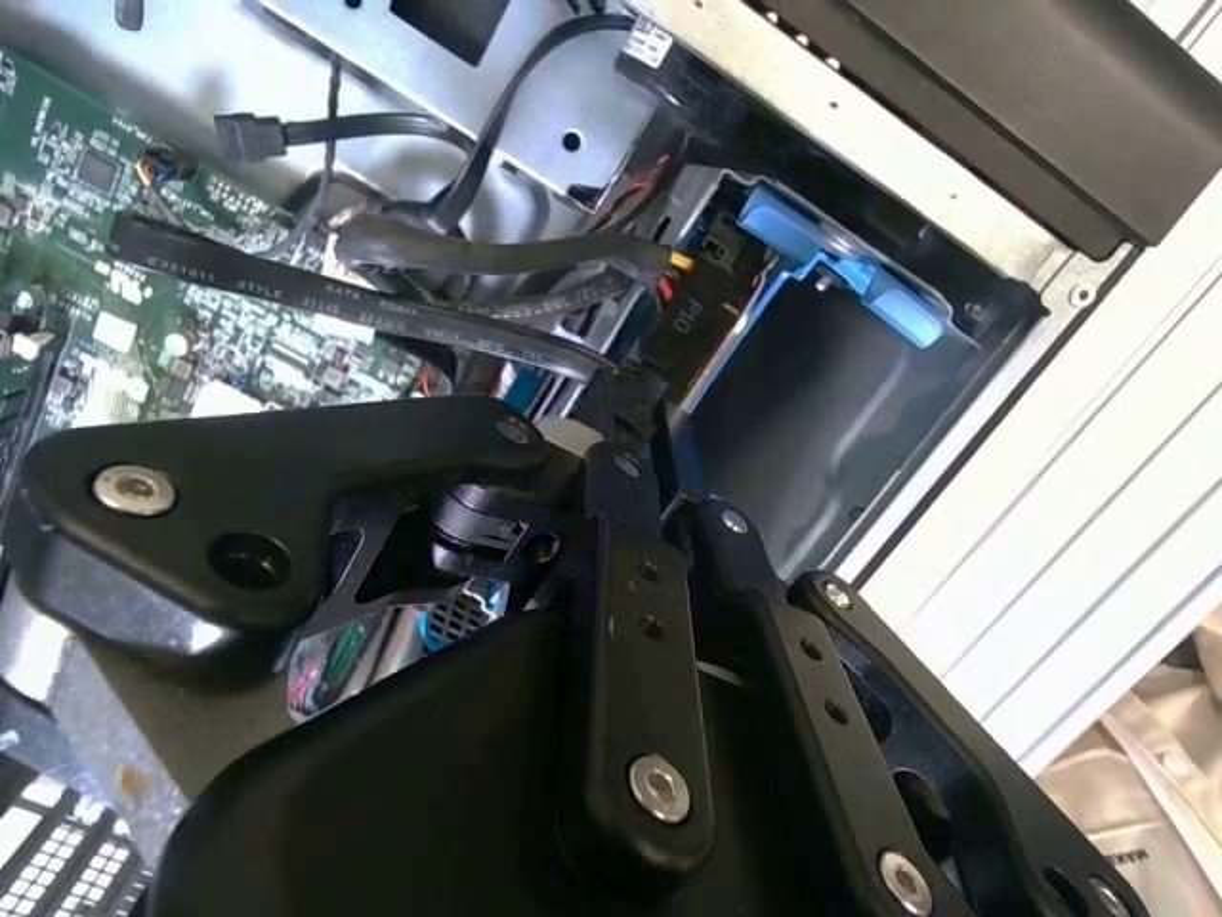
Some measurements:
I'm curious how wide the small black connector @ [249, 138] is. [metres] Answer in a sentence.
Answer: A gripper closing on the small black connector @ [249, 138] needs an opening of about 0.020 meters.
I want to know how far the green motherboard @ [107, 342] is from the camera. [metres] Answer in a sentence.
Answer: The green motherboard @ [107, 342] is at a depth of 0.286 meters.
